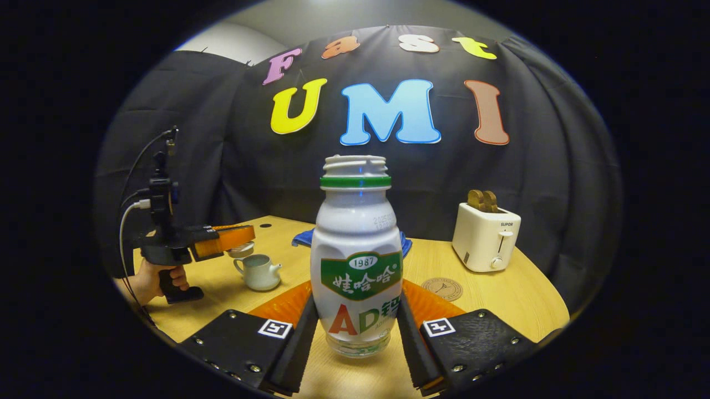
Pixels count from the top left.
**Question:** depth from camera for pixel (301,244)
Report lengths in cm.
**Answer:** 55 cm.

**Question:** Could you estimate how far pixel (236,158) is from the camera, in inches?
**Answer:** 31 in.

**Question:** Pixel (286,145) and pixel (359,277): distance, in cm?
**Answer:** 79 cm.

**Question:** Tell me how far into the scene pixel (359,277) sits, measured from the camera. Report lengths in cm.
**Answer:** 8 cm.

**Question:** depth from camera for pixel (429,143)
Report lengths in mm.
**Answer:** 529 mm.

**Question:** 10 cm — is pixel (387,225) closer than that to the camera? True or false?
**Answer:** True.

